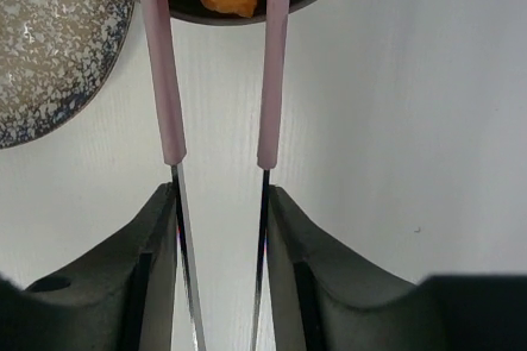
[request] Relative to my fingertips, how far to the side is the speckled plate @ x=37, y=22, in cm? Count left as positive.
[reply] +12.1
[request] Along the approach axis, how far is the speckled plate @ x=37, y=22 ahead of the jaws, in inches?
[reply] 6.6
